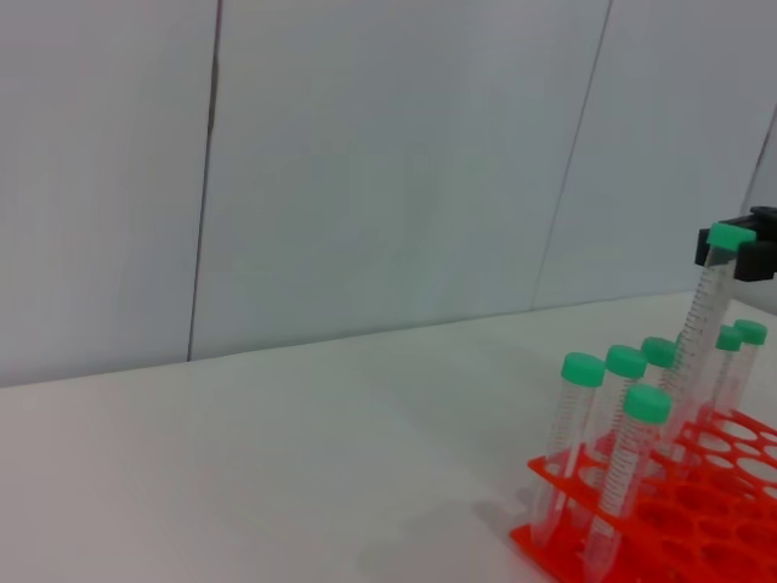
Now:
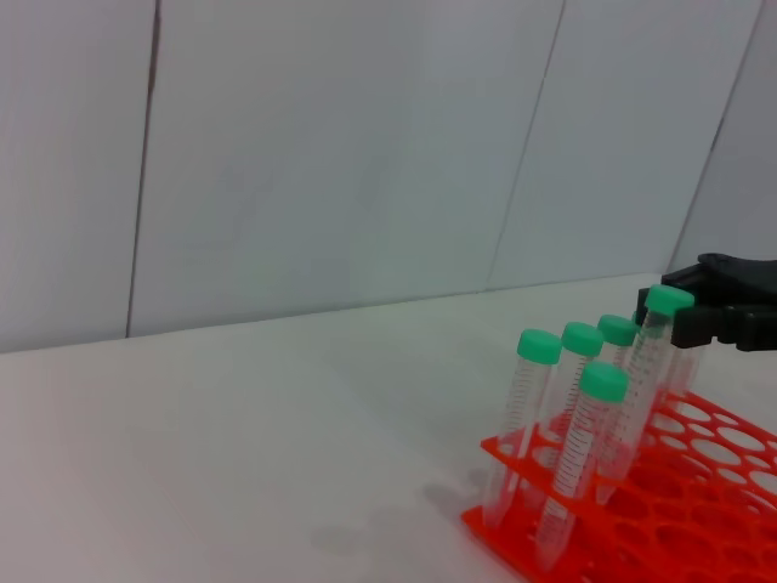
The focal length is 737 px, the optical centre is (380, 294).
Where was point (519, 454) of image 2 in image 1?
[565, 474]
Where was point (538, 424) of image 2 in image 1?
[584, 444]
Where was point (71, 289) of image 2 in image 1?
[137, 316]
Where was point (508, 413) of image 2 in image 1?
[554, 434]
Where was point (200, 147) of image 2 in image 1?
[256, 180]
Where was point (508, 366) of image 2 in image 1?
[553, 385]
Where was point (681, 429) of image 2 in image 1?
[727, 448]
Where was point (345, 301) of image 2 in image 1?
[392, 323]
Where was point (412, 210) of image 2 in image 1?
[456, 233]
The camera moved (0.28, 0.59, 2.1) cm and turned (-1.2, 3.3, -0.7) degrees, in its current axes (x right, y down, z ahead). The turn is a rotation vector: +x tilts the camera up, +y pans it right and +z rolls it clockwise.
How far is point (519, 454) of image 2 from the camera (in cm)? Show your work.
In image 1: (565, 474)
Lens distortion: small
Corrected for the turn = (565, 474) rotated by (1.2, -3.3, 0.7) degrees = (518, 458)
Parallax in y = 458 − 454 = 4 px, too small to triangulate
Estimated depth ≈ 38.2 cm
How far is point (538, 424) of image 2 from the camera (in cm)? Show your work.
In image 1: (584, 444)
Lens distortion: small
Corrected for the turn = (584, 444) rotated by (1.2, -3.3, 0.7) degrees = (537, 428)
Parallax in y = 428 − 424 = 4 px, too small to triangulate
Estimated depth ≈ 40.6 cm
